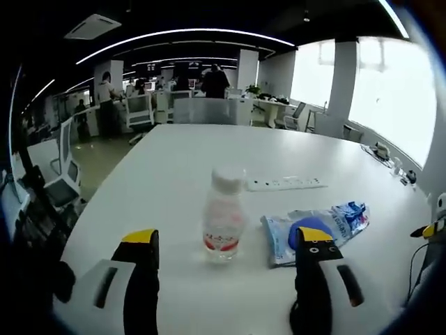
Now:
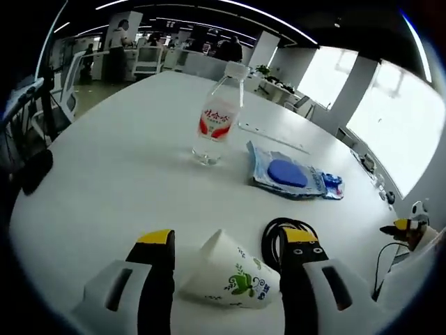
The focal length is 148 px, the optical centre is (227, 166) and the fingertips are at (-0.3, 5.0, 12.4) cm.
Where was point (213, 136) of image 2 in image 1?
[222, 250]
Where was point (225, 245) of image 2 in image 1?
out of view
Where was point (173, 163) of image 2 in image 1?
[191, 268]
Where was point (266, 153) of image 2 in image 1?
[283, 220]
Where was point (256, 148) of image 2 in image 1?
[271, 220]
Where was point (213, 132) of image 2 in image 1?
[221, 248]
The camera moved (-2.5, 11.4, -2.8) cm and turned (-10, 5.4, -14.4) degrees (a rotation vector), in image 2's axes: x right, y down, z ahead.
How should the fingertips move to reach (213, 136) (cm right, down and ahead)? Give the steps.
Match in image 1: (222, 250)
Lens distortion: too large to triangulate
Depth ≈ 21.0 cm
Right of the camera = (x - centre x) * depth / focal length = (213 - 227) * 21.0 / 148 = -2.0 cm
Down from the camera = (y - centre y) * depth / focal length = (136 - 166) * 21.0 / 148 = -4.3 cm
Offset = (right, down, depth) - fingertips = (-2.0, -4.3, 21.0) - (-0.3, 5.0, 12.4) = (-1.7, -9.3, 8.6) cm
Between the fingers? no
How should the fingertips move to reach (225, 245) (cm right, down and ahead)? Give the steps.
Match in image 1: out of view, so can't triangulate
Depth ≈ 11.1 cm
Right of the camera ≈ -0.2 cm
Down from the camera ≈ 6.7 cm
Offset = (right, down, depth) - fingertips = (-0.2, 6.7, 11.1) - (-0.3, 5.0, 12.4) = (0.1, 1.7, -1.3) cm
Between the fingers? maybe
